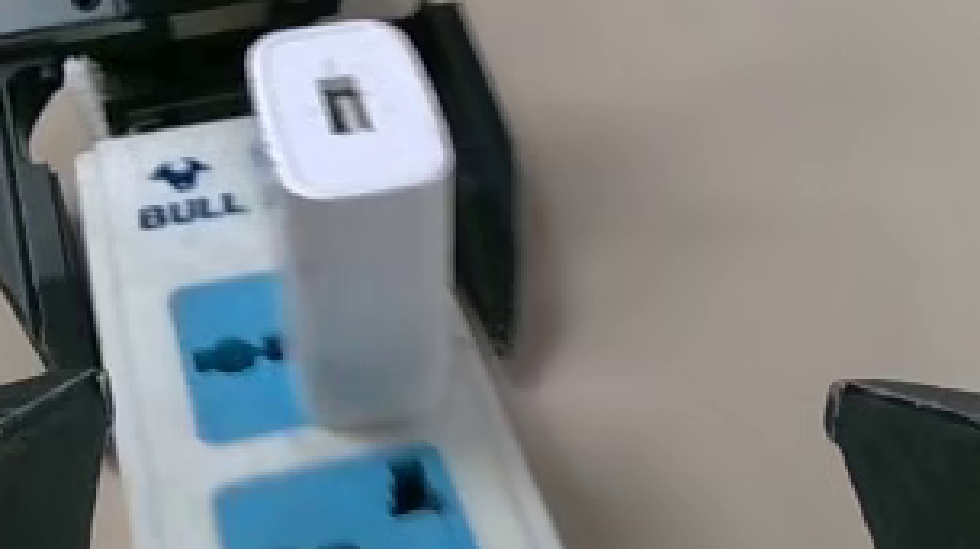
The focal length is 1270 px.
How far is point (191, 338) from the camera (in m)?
0.207
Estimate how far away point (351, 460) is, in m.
0.193
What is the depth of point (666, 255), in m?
0.259
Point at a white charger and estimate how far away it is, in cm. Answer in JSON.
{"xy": [355, 136], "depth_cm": 17.5}
